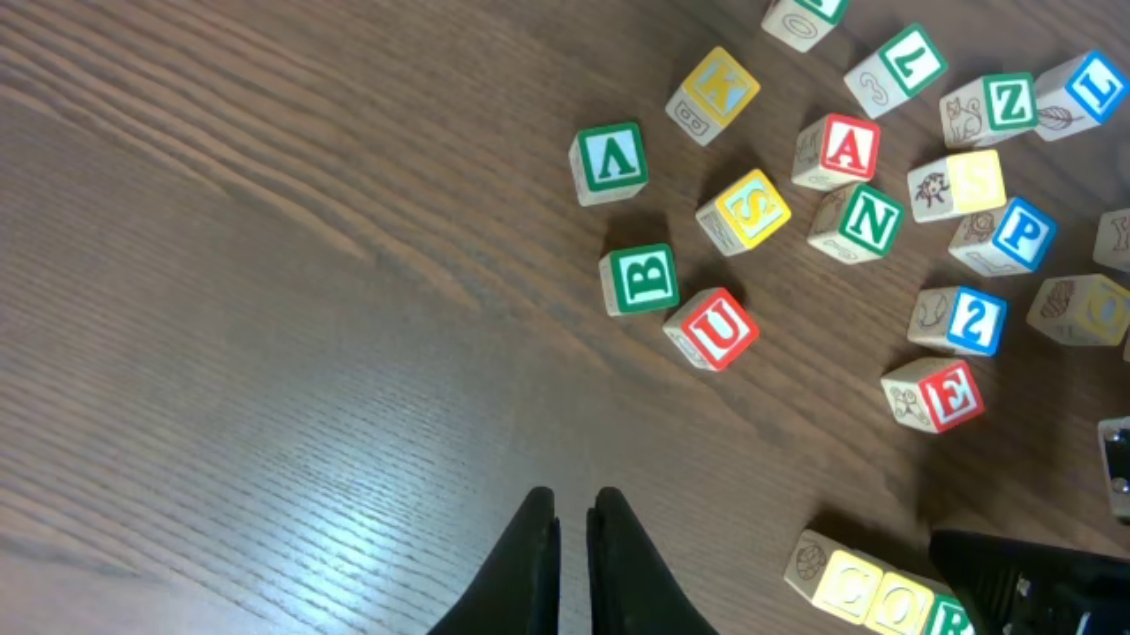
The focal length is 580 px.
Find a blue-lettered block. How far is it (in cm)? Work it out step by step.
Location: (1007, 237)
Edges: (985, 276), (1022, 200)
Apparent span = sqrt((1022 - 985)^2 + (276 - 200)^2) = 85 px
Physical span: about 4.4 cm
Distance from the camera = focal length * physical span / apparent span = 580 * 4.4 / 85 = 30.0 cm
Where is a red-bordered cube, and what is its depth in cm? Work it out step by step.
Location: (712, 328)
Edges: (688, 301), (736, 357)
Apparent span = sqrt((736 - 688)^2 + (357 - 301)^2) = 74 px
Physical span: about 3.6 cm
Distance from the camera = focal length * physical span / apparent span = 580 * 3.6 / 74 = 28.2 cm
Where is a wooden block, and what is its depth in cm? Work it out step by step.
Location: (719, 89)
Edges: (690, 76), (734, 119)
Apparent span = sqrt((734 - 690)^2 + (119 - 76)^2) = 62 px
Physical span: about 3.0 cm
Distance from the camera = focal length * physical span / apparent span = 580 * 3.0 / 62 = 28.1 cm
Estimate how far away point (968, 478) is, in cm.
32.4
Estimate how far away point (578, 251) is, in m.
0.301
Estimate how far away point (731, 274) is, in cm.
31.1
